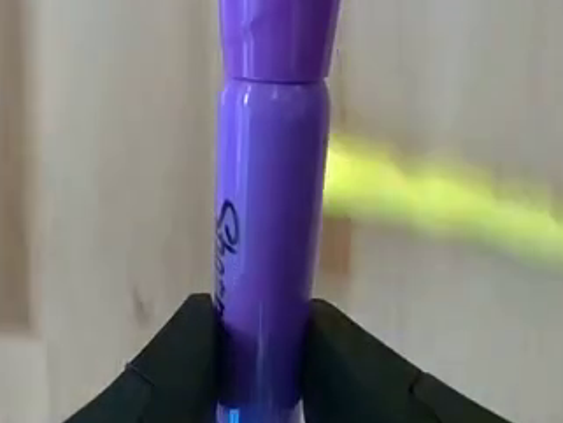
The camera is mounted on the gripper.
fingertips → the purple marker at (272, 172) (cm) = 4.2
